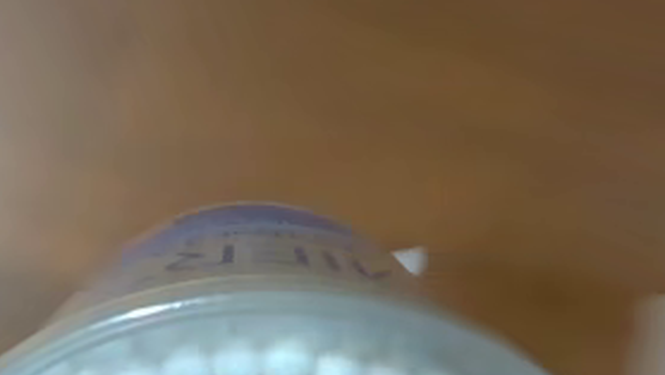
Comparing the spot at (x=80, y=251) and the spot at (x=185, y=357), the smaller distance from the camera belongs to the spot at (x=185, y=357).
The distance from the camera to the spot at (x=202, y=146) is 28.6 cm.
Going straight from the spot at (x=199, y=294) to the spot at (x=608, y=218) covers 27.6 cm.
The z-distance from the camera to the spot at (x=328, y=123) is 29.8 cm.
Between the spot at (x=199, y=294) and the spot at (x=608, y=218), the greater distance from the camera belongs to the spot at (x=608, y=218).
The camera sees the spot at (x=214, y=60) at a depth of 29.2 cm.
